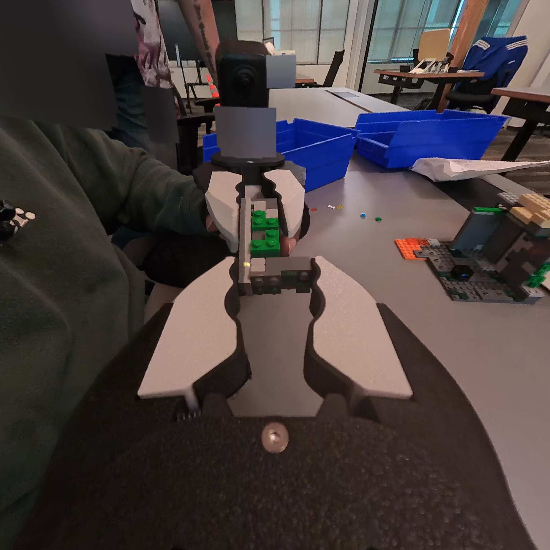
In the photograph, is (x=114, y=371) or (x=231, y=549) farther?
(x=114, y=371)

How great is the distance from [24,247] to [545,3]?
653.1cm

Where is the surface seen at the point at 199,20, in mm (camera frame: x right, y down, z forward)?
(-212, -716, 650)

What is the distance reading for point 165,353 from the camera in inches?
2.84

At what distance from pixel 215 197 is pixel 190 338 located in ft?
0.382

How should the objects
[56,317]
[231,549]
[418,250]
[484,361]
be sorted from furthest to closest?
[418,250]
[484,361]
[56,317]
[231,549]

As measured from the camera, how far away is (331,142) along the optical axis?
472 millimetres

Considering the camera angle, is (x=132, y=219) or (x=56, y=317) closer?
(x=56, y=317)

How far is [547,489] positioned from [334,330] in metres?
0.233

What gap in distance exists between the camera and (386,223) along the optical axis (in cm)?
42.6

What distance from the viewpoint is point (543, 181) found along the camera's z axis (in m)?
2.326

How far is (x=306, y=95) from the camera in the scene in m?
1.296

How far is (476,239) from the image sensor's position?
33.7 centimetres

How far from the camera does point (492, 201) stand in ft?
1.597

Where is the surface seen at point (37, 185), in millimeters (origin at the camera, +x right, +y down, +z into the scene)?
(-207, -78, 202)

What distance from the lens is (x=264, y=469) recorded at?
45 millimetres

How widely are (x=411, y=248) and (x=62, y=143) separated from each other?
48.6 centimetres
